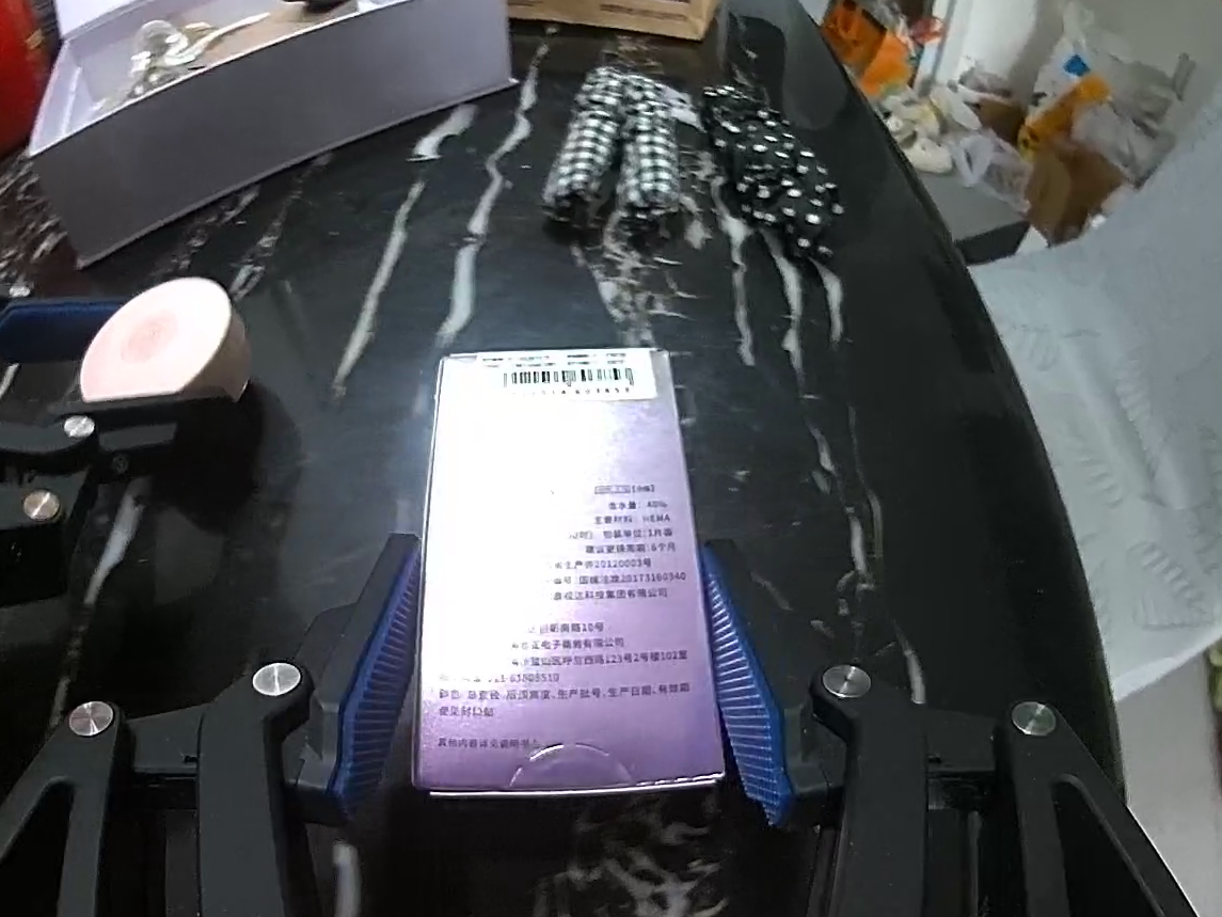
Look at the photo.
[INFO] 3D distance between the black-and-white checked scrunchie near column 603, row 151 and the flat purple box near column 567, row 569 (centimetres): 16
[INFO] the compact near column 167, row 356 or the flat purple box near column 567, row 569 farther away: compact
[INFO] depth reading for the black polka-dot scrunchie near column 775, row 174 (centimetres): 21
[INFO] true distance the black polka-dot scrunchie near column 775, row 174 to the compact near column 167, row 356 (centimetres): 20
